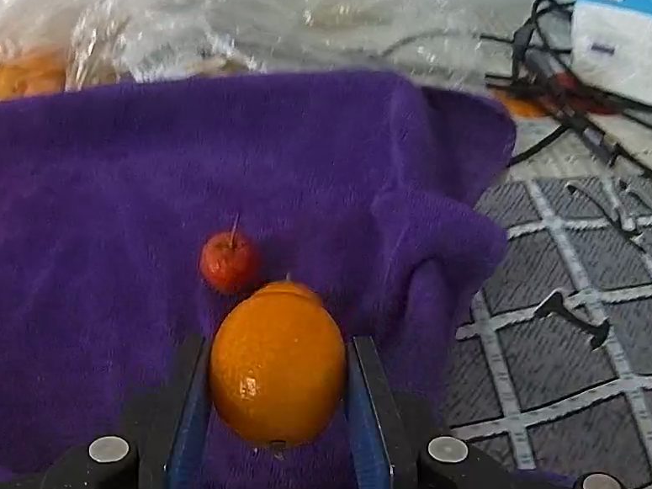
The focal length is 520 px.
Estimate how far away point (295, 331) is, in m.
0.106
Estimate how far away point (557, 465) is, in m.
0.130
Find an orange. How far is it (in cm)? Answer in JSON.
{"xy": [278, 354], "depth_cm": 10.2}
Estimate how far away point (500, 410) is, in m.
0.150
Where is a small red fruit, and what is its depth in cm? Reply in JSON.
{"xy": [227, 263], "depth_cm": 18.9}
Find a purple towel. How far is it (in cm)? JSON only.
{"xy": [55, 225], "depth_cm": 23.9}
